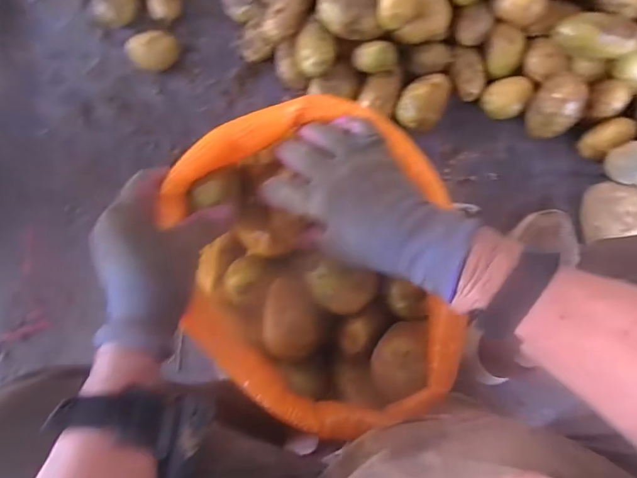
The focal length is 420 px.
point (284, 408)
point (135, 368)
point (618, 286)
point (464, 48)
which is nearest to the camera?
point (618, 286)

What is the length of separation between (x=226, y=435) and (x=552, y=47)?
62.6 cm

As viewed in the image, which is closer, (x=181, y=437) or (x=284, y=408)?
(x=181, y=437)

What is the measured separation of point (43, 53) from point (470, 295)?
33.92 inches

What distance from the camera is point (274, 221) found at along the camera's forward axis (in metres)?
0.407

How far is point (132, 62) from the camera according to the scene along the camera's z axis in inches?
28.21

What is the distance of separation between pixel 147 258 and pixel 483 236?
0.241 meters

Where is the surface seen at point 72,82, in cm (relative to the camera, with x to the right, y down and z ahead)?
(-44.8, -28.6, 76.0)

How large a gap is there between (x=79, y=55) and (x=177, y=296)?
692mm

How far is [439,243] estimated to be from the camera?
0.928 feet

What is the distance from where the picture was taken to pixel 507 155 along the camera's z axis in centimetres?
63.7

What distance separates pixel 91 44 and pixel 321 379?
29.39 inches

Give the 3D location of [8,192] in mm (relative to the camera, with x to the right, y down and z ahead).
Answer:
(-551, -83, 740)

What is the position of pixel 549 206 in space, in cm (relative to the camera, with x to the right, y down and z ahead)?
(34.7, -4.9, 62.5)

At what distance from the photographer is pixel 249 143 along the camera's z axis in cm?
34.9

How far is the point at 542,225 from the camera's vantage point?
581 mm

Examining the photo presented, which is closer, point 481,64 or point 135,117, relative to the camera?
point 481,64

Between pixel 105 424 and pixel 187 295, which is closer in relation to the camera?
pixel 105 424

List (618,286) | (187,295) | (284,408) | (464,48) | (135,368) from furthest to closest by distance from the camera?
(464,48)
(284,408)
(187,295)
(135,368)
(618,286)

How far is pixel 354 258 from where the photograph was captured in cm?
30.7

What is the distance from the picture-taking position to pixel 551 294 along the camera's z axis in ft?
0.810

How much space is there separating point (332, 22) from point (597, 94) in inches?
15.19

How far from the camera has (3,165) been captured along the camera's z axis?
0.737m
